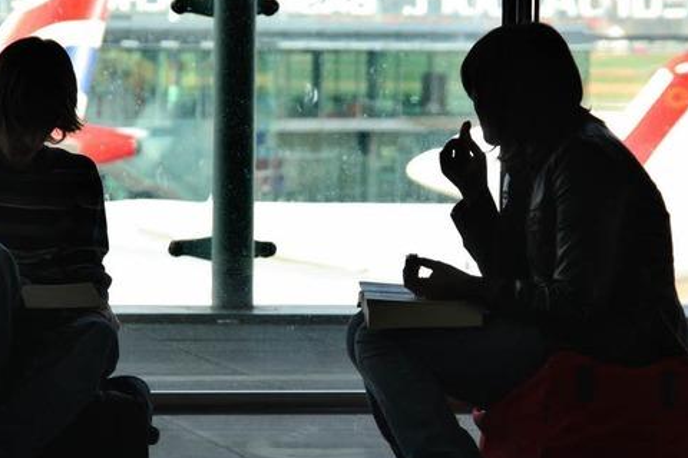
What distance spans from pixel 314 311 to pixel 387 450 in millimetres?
2046

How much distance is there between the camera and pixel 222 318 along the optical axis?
11365 millimetres

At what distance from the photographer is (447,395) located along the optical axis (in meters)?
7.08

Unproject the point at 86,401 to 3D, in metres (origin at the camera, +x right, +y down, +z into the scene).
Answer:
(-0.51, 0.34, 7.21)

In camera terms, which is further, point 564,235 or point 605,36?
point 605,36

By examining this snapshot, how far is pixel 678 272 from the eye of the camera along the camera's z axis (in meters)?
12.1

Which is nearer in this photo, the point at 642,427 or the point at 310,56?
the point at 642,427

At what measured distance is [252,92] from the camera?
11217mm

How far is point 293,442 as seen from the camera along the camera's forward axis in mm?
9762

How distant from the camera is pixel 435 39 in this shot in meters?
11.4

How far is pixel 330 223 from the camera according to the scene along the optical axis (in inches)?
455

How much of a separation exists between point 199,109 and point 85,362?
411 cm

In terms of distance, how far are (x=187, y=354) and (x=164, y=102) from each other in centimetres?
81

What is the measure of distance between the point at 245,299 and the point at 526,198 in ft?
14.0

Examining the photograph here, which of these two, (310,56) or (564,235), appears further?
(310,56)

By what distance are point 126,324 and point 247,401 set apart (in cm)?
84

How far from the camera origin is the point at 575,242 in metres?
6.72

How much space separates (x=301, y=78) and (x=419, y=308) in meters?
4.49

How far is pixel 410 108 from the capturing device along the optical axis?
1140 cm

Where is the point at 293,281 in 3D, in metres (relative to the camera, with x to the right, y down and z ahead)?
(-0.16, 0.16, 11.46)

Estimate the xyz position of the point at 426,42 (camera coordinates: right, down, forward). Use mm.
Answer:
(258, -585, 11384)
